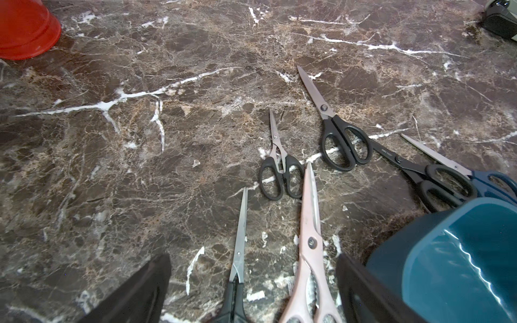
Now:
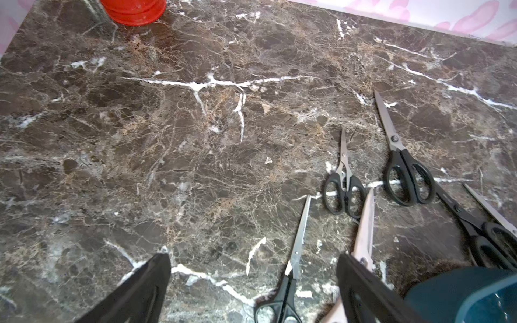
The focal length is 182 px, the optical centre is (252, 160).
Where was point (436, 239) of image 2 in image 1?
[384, 196]
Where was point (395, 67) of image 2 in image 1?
[314, 40]
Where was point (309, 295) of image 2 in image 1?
[262, 296]
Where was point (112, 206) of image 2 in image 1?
[14, 263]
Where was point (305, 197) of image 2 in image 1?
[242, 190]
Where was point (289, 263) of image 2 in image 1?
[233, 267]
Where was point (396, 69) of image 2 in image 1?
[315, 41]
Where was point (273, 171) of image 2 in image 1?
[203, 172]
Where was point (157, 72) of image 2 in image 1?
[58, 100]
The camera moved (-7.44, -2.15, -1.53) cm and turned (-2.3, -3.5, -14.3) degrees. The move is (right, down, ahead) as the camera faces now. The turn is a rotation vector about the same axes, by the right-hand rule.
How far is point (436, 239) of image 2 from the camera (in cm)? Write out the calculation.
Match in image 1: (384, 196)
Lens distortion: small, but non-square pixels can throw off triangulation
Depth ≈ 23.9 cm
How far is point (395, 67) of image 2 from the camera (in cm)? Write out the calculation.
Match in image 1: (314, 40)
Lens distortion: small, but non-square pixels can throw off triangulation
Depth ≈ 31.2 cm
